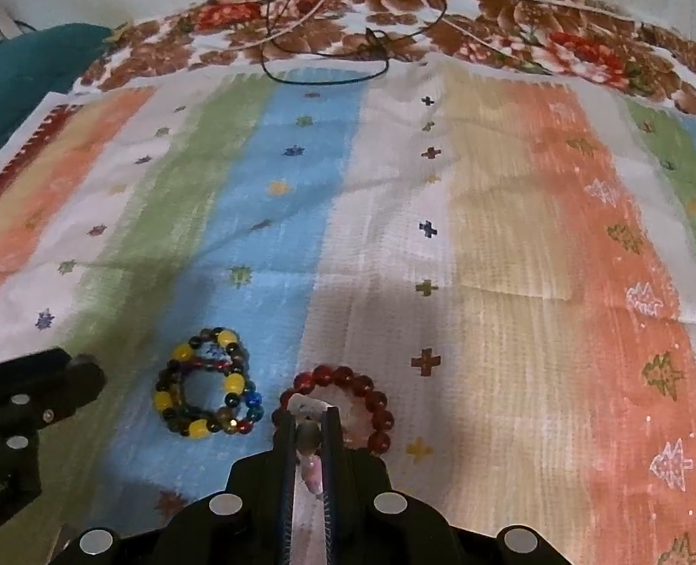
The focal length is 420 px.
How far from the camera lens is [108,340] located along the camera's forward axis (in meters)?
0.288

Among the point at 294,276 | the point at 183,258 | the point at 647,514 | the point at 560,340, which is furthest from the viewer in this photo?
the point at 183,258

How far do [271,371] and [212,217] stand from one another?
173mm

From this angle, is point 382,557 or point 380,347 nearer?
point 382,557

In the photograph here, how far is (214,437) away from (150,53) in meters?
0.766

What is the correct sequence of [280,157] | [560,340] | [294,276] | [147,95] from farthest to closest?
[147,95] > [280,157] > [294,276] > [560,340]

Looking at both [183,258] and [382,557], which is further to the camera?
[183,258]

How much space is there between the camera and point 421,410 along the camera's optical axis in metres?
0.239

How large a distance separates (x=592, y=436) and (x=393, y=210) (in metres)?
0.228

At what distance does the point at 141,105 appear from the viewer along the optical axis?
0.546 meters

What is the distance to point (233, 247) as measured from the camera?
0.335 m

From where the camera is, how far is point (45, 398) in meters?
0.115

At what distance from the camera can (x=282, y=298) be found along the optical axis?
30.0cm

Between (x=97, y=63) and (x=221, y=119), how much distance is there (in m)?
0.500

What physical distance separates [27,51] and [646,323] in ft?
3.623

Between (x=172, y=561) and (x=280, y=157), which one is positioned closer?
(x=172, y=561)

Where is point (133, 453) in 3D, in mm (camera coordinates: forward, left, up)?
(229, 139, -109)

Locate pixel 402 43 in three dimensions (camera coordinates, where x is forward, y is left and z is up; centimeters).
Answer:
(58.5, -9.3, 38.3)

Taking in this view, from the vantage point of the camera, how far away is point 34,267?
0.348m

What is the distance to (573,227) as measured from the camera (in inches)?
12.94

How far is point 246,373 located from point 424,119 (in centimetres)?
33.8

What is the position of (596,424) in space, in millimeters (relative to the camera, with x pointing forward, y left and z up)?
(223, -163, -86)

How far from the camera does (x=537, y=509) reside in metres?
0.194
